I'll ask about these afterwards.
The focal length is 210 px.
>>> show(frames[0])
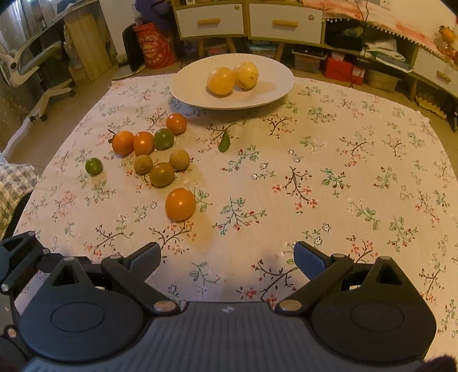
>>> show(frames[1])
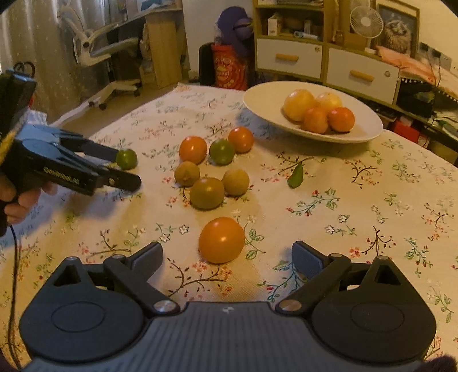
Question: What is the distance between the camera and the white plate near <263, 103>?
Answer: About 301 mm.

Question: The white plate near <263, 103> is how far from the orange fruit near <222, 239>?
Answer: About 238 mm.

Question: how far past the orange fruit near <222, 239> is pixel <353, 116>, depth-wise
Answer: About 89 mm.

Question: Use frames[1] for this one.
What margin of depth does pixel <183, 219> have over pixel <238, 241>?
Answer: About 40 mm.

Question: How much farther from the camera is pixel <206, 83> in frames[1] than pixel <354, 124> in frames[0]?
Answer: 1015 mm.

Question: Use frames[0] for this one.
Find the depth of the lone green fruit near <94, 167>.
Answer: About 272 mm.

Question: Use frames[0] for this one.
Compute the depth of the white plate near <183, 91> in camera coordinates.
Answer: About 321 mm.

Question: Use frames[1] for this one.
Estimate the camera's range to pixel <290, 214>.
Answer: About 185 mm.

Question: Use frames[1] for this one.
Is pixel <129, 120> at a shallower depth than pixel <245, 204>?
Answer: No.

